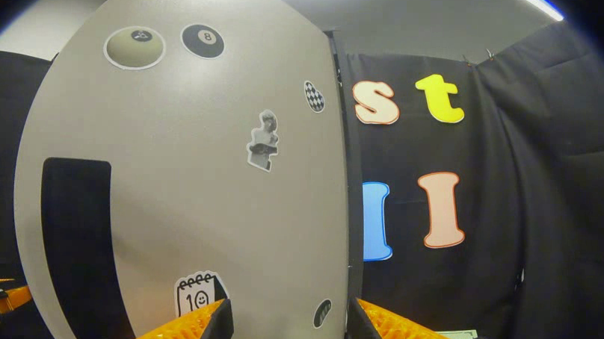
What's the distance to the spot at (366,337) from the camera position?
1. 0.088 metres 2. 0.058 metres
1

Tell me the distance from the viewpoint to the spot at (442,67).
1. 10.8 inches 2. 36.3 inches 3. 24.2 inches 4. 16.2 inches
2

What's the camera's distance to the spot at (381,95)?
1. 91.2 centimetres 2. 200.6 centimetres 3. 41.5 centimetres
1

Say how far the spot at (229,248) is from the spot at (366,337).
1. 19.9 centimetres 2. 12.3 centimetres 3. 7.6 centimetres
2

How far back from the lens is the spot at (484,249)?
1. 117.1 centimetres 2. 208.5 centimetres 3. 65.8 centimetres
3

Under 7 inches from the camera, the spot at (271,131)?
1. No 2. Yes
1

